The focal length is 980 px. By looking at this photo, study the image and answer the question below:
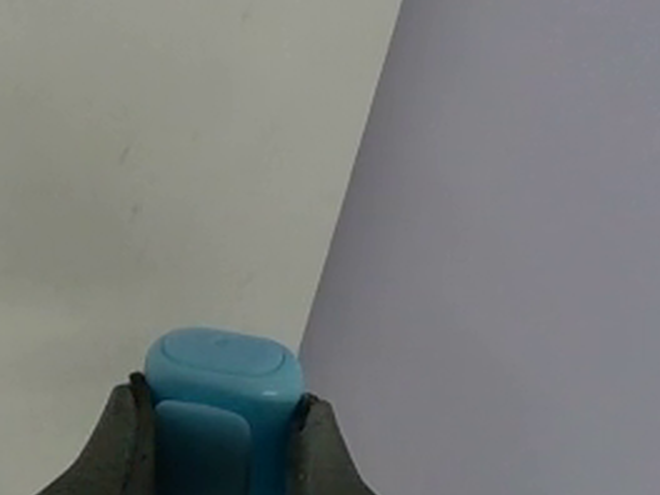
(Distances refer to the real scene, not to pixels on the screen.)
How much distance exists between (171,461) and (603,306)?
25.82 inches

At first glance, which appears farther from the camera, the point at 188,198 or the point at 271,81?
the point at 271,81

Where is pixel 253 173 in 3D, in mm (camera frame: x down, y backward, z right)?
(-46, -626, -49)

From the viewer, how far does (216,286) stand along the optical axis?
2.047 ft

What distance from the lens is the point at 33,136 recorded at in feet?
1.430

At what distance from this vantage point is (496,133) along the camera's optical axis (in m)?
0.766

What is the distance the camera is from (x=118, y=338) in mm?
541

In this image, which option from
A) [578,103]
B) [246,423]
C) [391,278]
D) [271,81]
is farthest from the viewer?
[391,278]

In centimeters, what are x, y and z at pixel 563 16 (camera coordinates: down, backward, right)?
(-17.1, -74.9, 17.3)

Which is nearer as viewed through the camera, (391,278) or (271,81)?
(271,81)

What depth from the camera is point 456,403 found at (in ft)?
2.529

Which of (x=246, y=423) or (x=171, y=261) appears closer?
(x=246, y=423)

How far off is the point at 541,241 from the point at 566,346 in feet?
0.266

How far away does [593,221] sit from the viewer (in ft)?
2.412

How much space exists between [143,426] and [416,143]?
2.230 feet

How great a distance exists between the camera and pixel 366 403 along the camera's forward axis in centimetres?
79.9

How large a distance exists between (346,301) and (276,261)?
13.3cm

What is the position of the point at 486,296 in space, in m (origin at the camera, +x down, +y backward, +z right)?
(0.038, -0.764, 0.120)

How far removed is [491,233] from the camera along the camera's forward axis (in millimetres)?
765

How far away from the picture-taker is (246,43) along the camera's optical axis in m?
0.572

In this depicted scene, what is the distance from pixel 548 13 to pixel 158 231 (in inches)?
14.58

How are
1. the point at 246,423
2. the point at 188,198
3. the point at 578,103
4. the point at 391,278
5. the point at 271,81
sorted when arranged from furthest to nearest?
the point at 391,278, the point at 578,103, the point at 271,81, the point at 188,198, the point at 246,423

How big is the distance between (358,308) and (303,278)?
0.261ft
